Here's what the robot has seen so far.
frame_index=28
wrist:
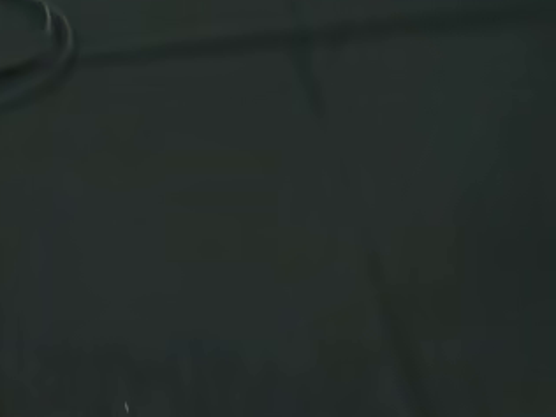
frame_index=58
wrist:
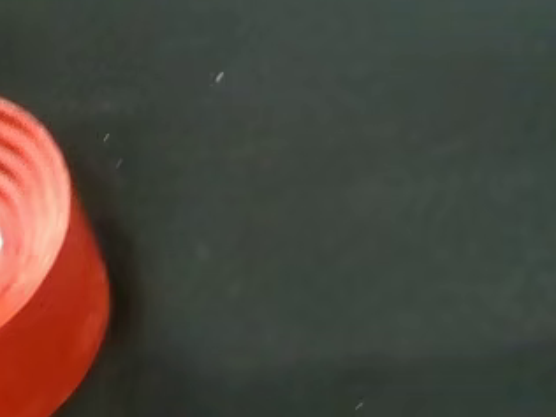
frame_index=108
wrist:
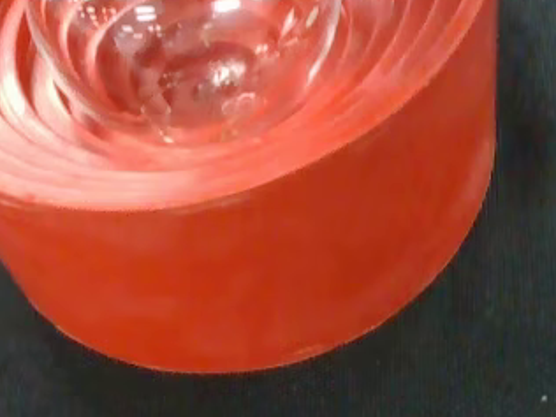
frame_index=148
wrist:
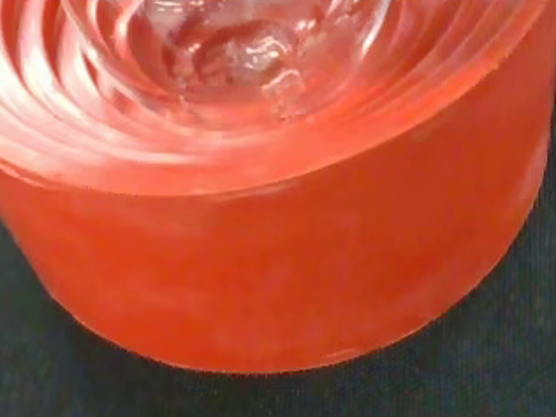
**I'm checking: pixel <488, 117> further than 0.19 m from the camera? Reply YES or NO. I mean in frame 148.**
NO.

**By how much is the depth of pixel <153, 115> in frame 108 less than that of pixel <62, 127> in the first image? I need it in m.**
0.498 m.

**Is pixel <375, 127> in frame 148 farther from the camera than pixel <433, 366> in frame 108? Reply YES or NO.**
NO.

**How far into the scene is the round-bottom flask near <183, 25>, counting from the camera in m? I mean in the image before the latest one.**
0.156 m.

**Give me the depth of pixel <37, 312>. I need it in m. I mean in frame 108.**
0.182 m.

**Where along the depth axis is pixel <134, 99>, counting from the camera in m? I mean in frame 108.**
0.160 m.

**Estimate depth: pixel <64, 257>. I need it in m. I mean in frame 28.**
0.581 m.

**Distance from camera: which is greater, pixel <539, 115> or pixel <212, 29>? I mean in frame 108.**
Pixel <539, 115>.

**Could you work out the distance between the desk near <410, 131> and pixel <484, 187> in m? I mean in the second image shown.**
0.030 m.

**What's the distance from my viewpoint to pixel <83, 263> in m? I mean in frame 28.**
0.579 m.

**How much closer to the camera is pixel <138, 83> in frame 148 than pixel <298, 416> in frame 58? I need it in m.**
0.135 m.

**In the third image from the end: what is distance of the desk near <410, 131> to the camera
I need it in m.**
0.339 m.

